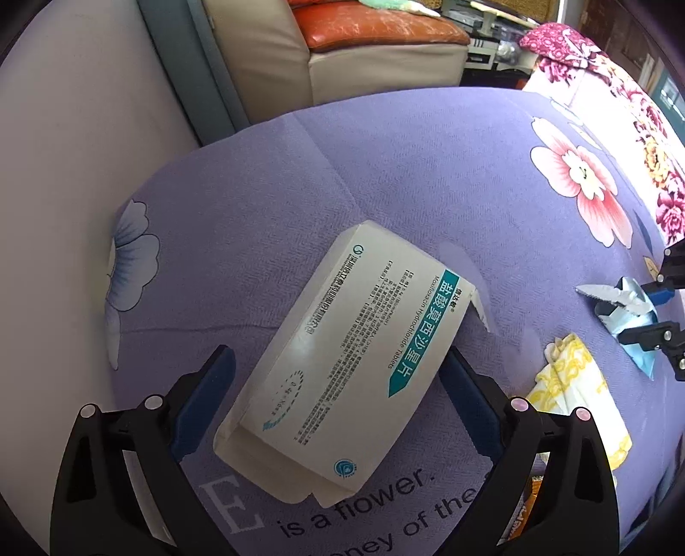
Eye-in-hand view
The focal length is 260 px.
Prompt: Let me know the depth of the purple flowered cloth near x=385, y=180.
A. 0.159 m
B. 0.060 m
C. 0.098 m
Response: A. 0.159 m

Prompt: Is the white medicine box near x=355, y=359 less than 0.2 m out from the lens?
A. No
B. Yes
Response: B. Yes

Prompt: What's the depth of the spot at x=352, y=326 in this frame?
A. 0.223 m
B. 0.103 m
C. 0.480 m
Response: B. 0.103 m

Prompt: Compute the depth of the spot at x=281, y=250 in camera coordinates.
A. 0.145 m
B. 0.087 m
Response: A. 0.145 m

